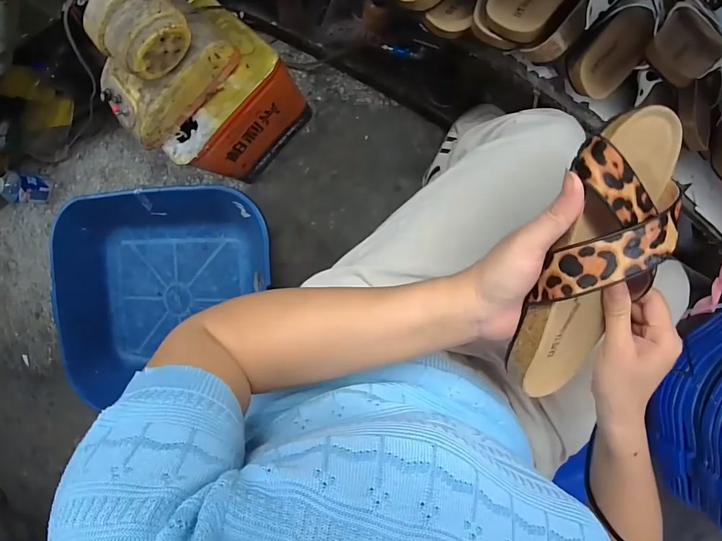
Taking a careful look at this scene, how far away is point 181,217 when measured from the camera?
93.3 cm

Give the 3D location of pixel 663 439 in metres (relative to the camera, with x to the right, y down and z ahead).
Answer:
(0.701, 0.415, 0.763)

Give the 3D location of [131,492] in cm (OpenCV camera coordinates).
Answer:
(-10.0, 9.1, 14.1)

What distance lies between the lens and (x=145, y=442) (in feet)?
0.573

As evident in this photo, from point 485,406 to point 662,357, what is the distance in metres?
0.166

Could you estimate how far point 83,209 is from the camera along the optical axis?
87.0 cm

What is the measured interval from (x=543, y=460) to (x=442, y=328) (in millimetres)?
266

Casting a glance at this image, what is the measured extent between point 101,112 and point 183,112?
550mm

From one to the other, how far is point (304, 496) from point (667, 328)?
0.270 m

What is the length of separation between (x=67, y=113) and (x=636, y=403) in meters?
1.265

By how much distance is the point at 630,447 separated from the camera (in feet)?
0.909

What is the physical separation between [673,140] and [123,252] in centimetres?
113.5

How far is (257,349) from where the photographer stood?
0.298 m

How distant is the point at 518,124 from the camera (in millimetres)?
458

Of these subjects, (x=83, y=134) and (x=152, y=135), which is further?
(x=83, y=134)

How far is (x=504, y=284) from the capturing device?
260 mm

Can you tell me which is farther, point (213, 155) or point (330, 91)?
point (330, 91)

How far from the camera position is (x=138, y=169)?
994 mm

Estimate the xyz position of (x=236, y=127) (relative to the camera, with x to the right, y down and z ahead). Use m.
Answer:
(-0.216, -0.238, 0.670)

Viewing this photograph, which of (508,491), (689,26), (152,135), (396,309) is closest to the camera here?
(508,491)

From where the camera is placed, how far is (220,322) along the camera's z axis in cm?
30.7

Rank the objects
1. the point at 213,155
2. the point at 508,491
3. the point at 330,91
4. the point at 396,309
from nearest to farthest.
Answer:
the point at 508,491
the point at 396,309
the point at 213,155
the point at 330,91

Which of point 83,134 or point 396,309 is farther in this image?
point 83,134
